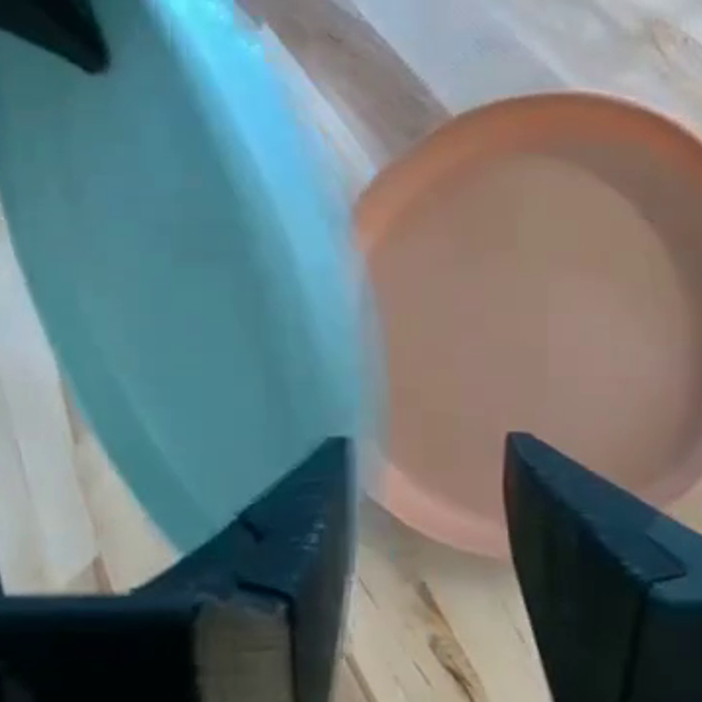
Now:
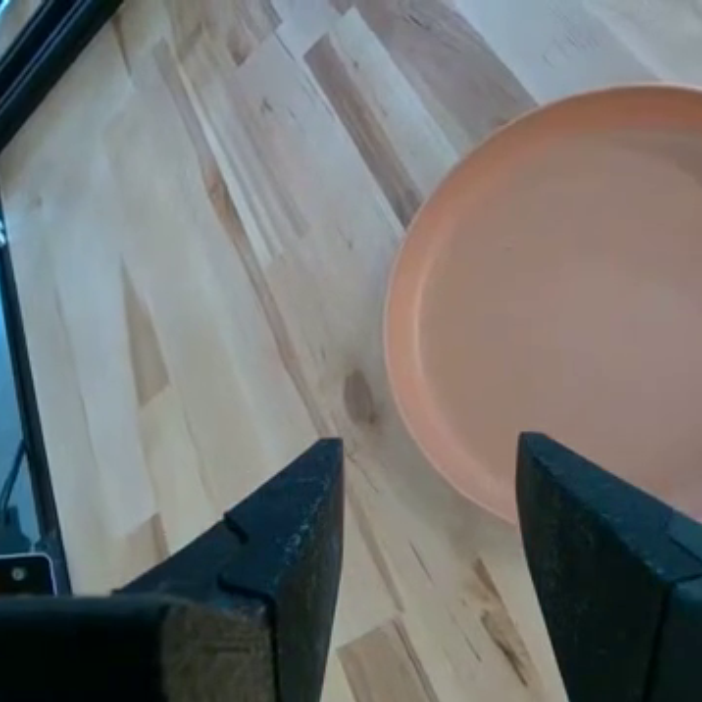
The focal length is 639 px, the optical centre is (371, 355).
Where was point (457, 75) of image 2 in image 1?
[371, 88]
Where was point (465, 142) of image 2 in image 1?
[382, 155]
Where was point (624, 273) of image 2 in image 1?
[546, 282]
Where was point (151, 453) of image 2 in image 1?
[90, 495]
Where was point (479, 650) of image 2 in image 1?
[429, 675]
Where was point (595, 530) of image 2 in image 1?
on the gripper
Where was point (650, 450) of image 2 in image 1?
[582, 460]
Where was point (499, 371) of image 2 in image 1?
[430, 389]
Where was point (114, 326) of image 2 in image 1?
[45, 364]
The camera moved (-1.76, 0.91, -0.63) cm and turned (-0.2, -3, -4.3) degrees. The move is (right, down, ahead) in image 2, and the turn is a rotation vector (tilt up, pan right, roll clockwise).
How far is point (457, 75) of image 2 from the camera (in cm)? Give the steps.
Same point in image 1: (371, 88)
Lens distortion: small
With the camera's turn undone = (371, 88) rotated by (0.2, 3, 4.3) degrees = (425, 87)
Shift in x = 425 − 457 = -32 px
Pixels from centre = 425 − 371 = 54 px
Depth = (focal length × move right − pixels from centre × move ahead) ÷ shift = (639 × (-1.76) − 54 × (-0.63)) ÷ (-32) = (-1124.64 − (-34.02)) ÷ (-32) = -1090.62 ÷ (-32) = 34.1 cm
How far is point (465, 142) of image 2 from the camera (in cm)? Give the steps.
Same point in image 1: (382, 155)
Lens distortion: small
With the camera's turn undone = (382, 155) rotated by (0.2, 3, 4.3) degrees = (431, 155)
Shift in x = 431 − 465 = -34 px
Pixels from centre = 431 − 371 = 60 px
Depth = (focal length × move right − pixels from centre × move ahead) ÷ shift = (639 × (-1.76) − 60 × (-0.63)) ÷ (-34) = (-1124.64 − (-37.8)) ÷ (-34) = -1086.84 ÷ (-34) = 32.0 cm
